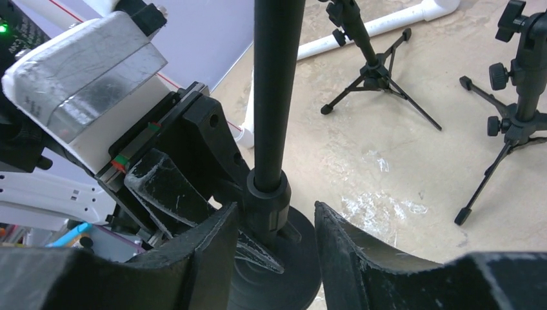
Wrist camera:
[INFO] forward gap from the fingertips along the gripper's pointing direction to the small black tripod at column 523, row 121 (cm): 12.8
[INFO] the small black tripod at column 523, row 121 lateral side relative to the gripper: right
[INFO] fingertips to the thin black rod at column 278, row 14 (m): 0.102
